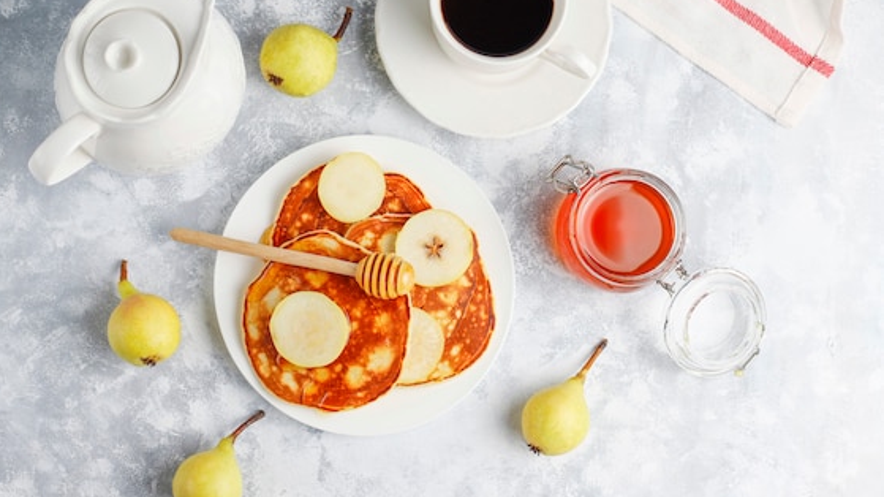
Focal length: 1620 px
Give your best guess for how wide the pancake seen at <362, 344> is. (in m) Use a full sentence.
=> From the image, the width of the pancake seen at <362, 344> is estimated at 0.112 metres.
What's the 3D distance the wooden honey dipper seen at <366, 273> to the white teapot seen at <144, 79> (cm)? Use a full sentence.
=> The straight-line distance between the wooden honey dipper seen at <366, 273> and the white teapot seen at <144, 79> is 20.2 centimetres.
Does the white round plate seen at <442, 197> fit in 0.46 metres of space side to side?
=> Yes.
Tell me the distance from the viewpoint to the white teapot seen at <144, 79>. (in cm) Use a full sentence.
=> The white teapot seen at <144, 79> appears at a camera distance of 93.8 centimetres.
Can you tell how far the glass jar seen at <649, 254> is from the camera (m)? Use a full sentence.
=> Seen from the camera, the glass jar seen at <649, 254> lies at a depth of 1.080 metres.
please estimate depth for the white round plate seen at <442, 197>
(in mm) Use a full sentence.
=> The white round plate seen at <442, 197> is at a depth of 1088 millimetres.
